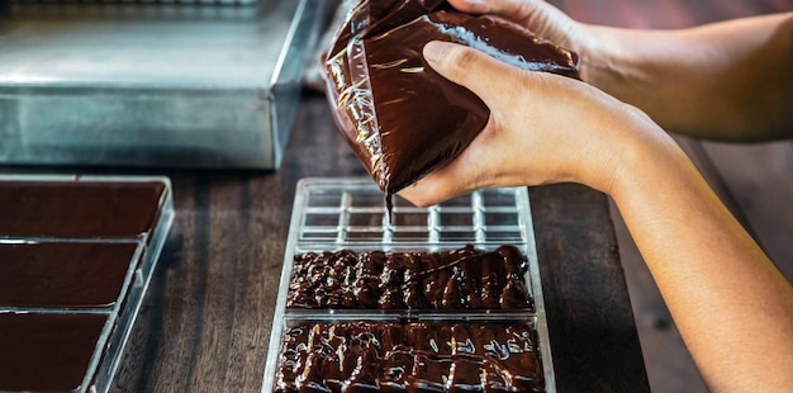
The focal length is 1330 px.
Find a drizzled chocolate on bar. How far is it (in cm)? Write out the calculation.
Position in the image: (411, 280)
Edge pixels: (291, 280), (522, 280)
Apparent span = 522 - 291 = 231 px
Real span: about 15.0 cm
Depth = focal length * real span / apparent span = 1330 * 15.0 / 231 = 86.4 cm
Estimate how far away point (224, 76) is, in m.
0.98
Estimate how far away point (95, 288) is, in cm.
85.2
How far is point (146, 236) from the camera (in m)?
0.90
